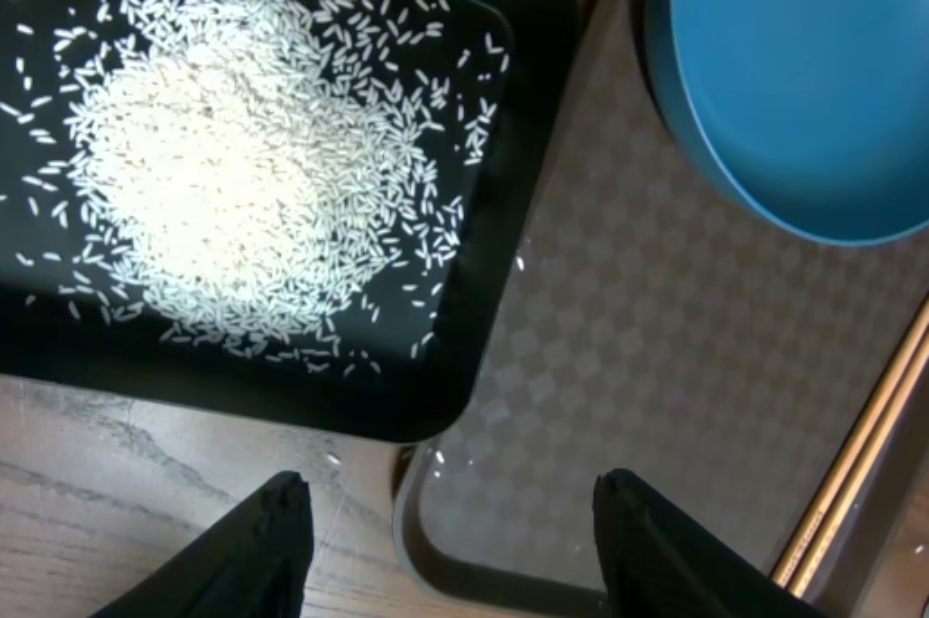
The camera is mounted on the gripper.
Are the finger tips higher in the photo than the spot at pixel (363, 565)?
yes

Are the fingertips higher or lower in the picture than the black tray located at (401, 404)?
lower

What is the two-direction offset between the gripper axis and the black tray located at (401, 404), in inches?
0.8 left and 3.1 down

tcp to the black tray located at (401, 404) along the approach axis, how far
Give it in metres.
0.133

